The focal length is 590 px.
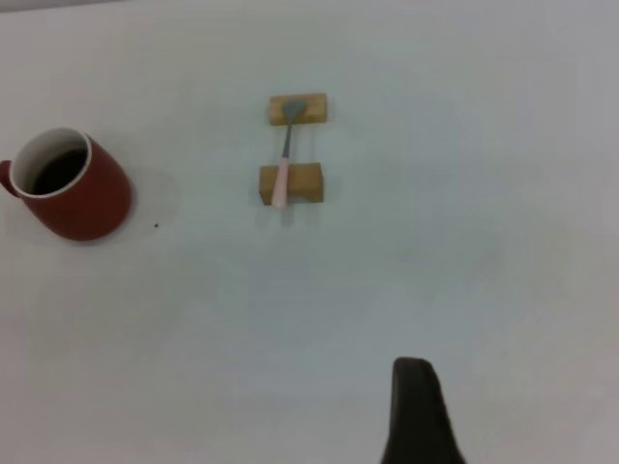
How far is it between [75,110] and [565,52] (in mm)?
547

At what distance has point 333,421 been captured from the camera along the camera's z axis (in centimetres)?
49.8

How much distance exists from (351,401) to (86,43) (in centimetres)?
52.9

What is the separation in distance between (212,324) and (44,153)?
240 millimetres

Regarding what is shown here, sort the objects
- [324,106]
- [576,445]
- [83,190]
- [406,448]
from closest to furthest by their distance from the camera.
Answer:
[406,448], [576,445], [83,190], [324,106]

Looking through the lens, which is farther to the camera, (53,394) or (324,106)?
(324,106)

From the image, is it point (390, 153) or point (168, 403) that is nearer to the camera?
point (168, 403)

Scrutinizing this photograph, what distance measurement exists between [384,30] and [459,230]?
0.269 meters

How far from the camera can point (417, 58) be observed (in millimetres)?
662

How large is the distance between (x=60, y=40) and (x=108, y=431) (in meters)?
0.478

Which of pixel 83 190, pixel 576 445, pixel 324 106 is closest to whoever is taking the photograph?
pixel 576 445

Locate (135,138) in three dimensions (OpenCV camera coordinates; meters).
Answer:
(-0.185, -0.108, 0.649)

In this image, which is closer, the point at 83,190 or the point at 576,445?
the point at 576,445

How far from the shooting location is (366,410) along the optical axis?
500 mm

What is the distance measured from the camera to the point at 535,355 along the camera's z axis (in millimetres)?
506

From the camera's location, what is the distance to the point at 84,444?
51.1cm

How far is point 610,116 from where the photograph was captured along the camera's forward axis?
0.604m

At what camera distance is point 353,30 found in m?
0.690

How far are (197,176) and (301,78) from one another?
0.165 m

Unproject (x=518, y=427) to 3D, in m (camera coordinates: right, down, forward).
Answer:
(0.174, 0.155, 0.482)

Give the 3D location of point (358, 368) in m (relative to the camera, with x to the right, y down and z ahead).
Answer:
(0.047, 0.116, 0.515)

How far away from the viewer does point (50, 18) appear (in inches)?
29.25

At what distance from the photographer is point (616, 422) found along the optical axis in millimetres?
477
